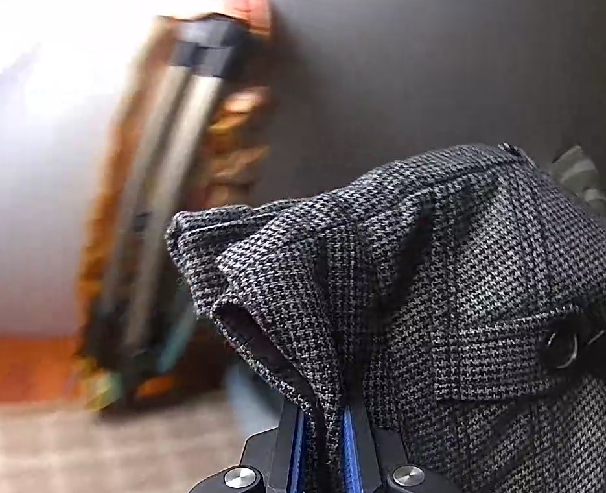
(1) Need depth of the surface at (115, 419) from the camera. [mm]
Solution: ~277 mm
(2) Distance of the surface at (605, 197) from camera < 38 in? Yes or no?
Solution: Yes
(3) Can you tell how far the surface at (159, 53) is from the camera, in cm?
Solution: ~22.8 cm
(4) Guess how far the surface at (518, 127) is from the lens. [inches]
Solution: ~18.5 in
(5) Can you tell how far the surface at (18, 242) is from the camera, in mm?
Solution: ~253 mm
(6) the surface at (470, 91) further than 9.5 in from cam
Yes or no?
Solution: Yes
